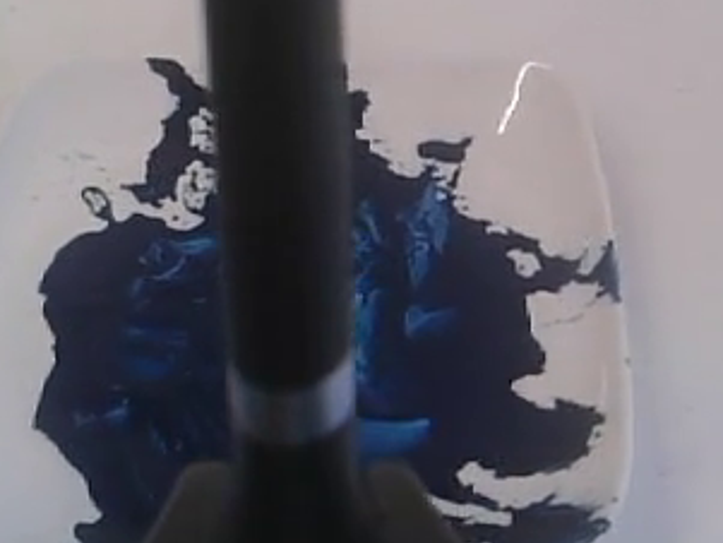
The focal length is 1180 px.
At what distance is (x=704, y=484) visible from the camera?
373 mm

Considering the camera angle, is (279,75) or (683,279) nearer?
(279,75)

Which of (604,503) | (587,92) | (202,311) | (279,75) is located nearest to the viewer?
(279,75)

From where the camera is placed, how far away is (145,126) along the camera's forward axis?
0.495 meters

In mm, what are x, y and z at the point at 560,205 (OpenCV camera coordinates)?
(74, -25, 447)

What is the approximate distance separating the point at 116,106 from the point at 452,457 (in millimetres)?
227

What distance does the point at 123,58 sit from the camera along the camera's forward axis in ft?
1.759

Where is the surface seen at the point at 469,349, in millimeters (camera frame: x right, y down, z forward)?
(36, 26, 406)

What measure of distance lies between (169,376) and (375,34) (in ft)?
0.711

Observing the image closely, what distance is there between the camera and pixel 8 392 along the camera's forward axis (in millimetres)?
395

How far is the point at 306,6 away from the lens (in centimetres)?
7.7

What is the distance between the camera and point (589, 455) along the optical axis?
1.184 feet

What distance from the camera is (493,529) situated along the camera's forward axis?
348 millimetres

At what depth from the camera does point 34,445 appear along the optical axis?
380 millimetres

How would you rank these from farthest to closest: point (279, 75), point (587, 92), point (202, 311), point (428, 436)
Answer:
point (587, 92) → point (202, 311) → point (428, 436) → point (279, 75)

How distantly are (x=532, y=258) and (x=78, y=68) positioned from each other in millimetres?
226

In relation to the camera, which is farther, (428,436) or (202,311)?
(202,311)

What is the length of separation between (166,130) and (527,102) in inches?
5.88

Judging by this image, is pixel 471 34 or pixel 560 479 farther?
pixel 471 34

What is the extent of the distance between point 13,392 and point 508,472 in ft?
0.544

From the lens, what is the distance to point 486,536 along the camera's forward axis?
1.135 ft

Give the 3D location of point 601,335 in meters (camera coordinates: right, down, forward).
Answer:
(0.079, 0.021, 0.402)

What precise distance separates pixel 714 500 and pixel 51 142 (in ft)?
0.956
